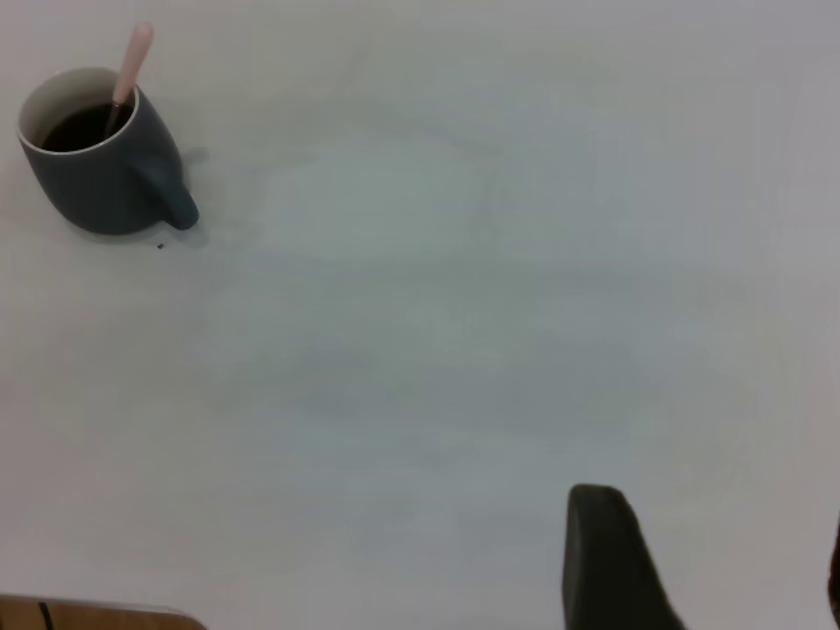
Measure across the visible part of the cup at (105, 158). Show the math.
Physical size ≈ 9.3 cm
Opposite edges: (43, 190), (165, 129)
Size in pixels = √((165 − 43)² + (190 − 129)²) = 136 px
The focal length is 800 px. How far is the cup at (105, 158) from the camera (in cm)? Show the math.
Depth = focal length × physical size ÷ size in pixels = 800 × 9.3 ÷ 136 = 54.7 cm
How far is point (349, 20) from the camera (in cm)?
68.6
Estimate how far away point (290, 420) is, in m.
0.515
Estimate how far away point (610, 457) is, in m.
0.497
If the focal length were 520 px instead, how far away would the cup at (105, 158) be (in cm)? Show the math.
Depth = focal length × physical size ÷ size in pixels = 520 × 9.3 ÷ 136 = 35.6 cm
